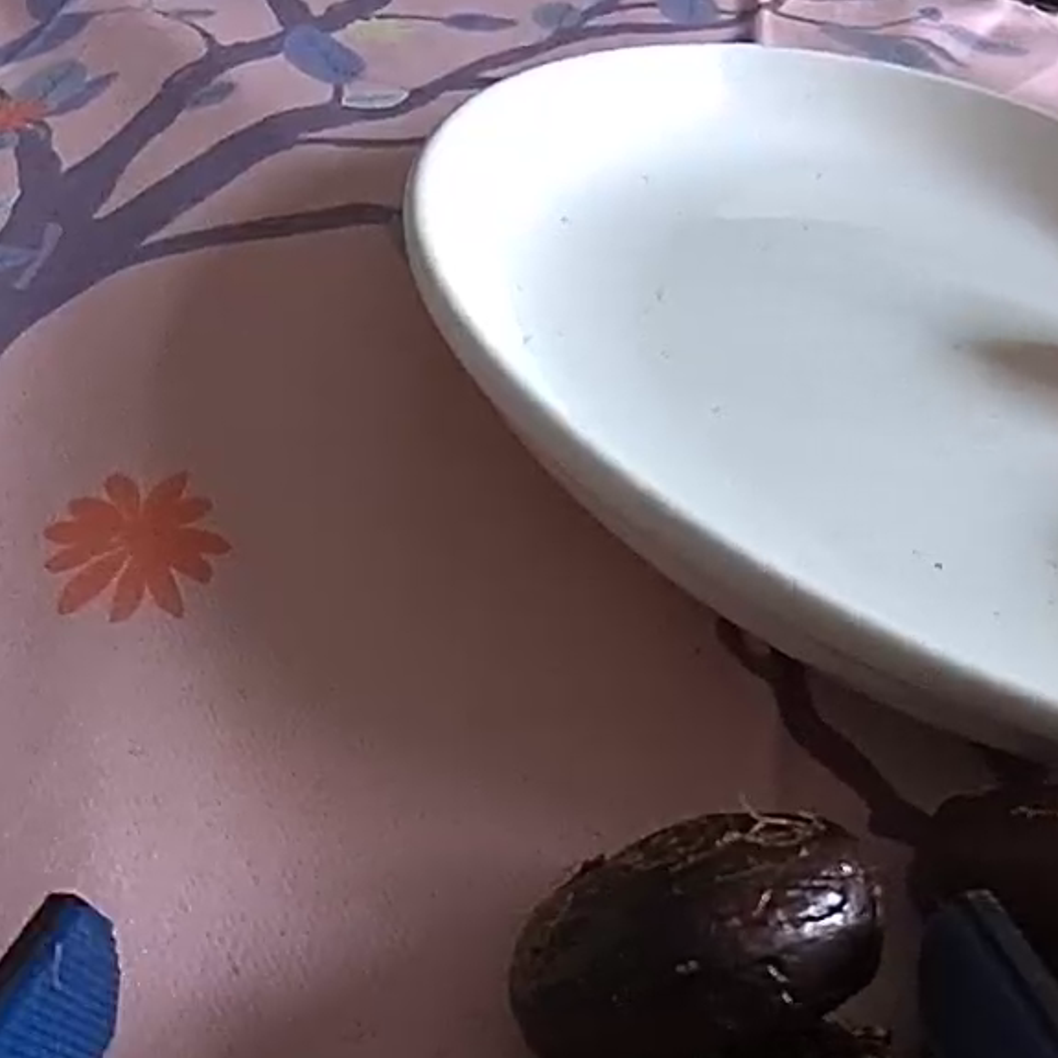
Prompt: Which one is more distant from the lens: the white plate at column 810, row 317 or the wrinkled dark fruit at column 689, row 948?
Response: That's the white plate.

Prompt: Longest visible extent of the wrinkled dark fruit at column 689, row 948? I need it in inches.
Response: It's 1.6 in long.

